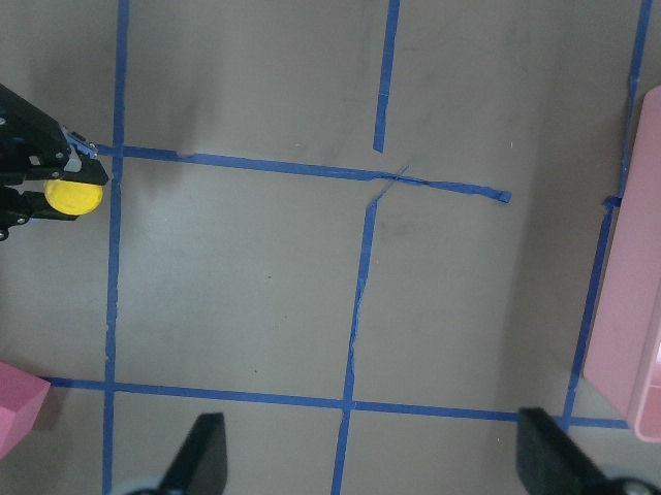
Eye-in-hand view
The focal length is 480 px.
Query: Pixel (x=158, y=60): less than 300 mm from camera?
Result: Nope.
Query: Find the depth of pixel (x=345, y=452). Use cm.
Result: 50.7 cm.
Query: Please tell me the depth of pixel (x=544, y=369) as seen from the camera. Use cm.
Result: Looks like 49.8 cm.
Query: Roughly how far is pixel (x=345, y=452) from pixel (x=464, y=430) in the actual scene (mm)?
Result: Straight line: 128 mm.
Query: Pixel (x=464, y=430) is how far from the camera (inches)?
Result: Around 19.9 in.
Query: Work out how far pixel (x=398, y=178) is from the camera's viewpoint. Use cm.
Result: Depth: 45.9 cm.
